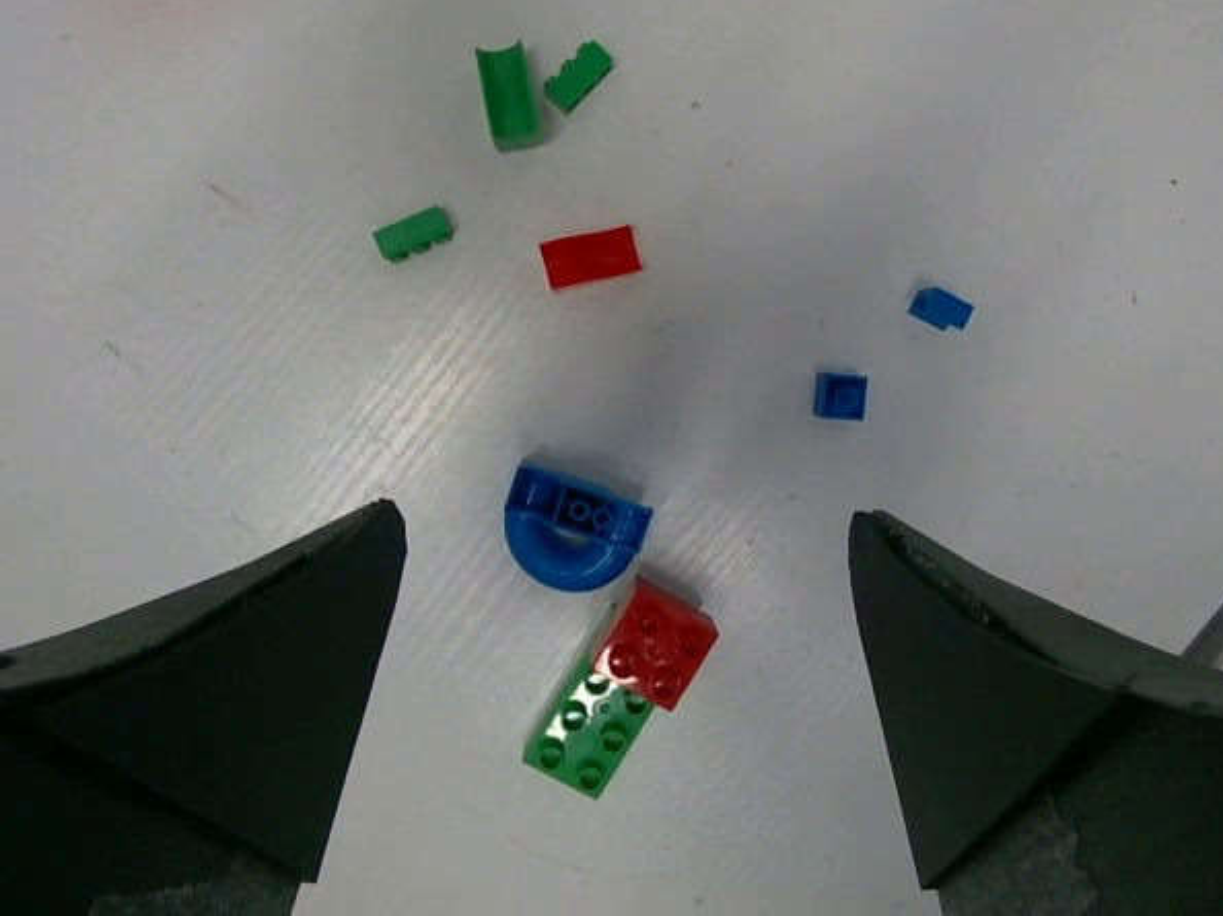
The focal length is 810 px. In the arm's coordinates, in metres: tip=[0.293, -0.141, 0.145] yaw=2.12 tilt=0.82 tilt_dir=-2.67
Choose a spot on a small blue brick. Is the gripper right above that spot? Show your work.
Small blue brick: at (935, 307)
Where the gripper would land: (613, 451)
Offset right in the picture ≈ 0.112 m
Offset up in the picture ≈ 0.051 m
Picture right, in the arm's axes = (cos(yaw), sin(yaw)) = (cos(2.12), sin(2.12)) = (-0.522, 0.853)
Picture up, in the arm's axes = (-sin(yaw), cos(yaw)) = (-0.853, -0.522)
Move = offset right · picture right + offset up · picture up = 0.112 · (-0.522, 0.853) + 0.051 · (-0.853, -0.522) = (-0.102, 0.069) m
New position = tip + move = (0.293, -0.141) + (-0.102, 0.069) = (0.191, -0.072) m
Length of the move = √((-0.102)² + 0.069²) = 0.123 m
Lined up (within 0.02 m)? 0.123 ≥ 0.02, so no
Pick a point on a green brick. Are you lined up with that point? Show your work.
Green brick: at (587, 729)
Where the gripper would land: (613, 451)
Offset right in the picture ≈ -0.008 m
Offset up in the picture ≈ -0.098 m
Picture right, in the arm's axes = (cos(yaw), sin(yaw)) = (cos(2.12), sin(2.12)) = (-0.522, 0.853)
Picture up, in the arm's axes = (-sin(yaw), cos(yaw)) = (-0.853, -0.522)
Move = offset right · picture right + offset up · picture up = -0.008 · (-0.522, 0.853) + (-0.098) · (-0.853, -0.522) = (0.088, 0.044) m
New position = tip + move = (0.293, -0.141) + (0.088, 0.044) = (0.381, -0.097) m
Length of the move = √(0.088² + 0.044²) = 0.098 m
Lined up (within 0.02 m)? 0.098 ≥ 0.02, so no
